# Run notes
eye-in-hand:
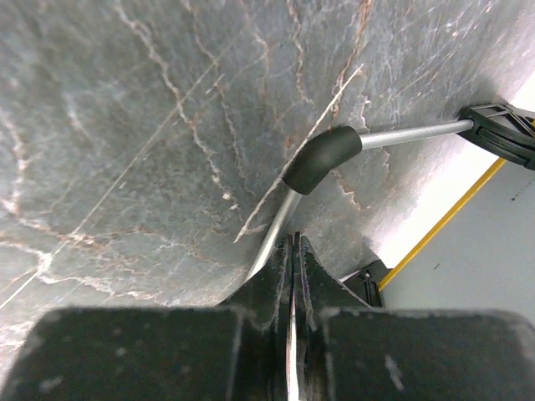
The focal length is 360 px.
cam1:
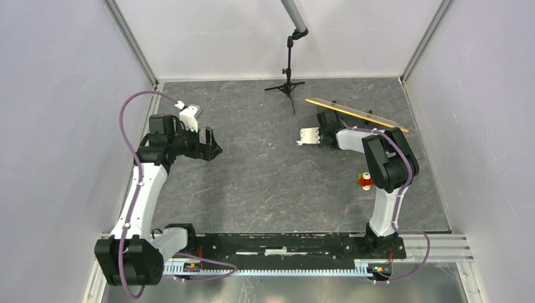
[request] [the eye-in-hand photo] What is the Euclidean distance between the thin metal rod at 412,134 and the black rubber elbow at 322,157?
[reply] Approximately 5.2 cm.
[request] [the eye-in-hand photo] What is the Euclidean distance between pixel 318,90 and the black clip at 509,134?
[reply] Best guess: 13.0 cm.
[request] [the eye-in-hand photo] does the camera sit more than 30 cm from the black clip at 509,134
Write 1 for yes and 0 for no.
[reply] 0
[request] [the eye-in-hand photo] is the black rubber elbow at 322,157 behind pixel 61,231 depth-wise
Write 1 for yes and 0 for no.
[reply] 1
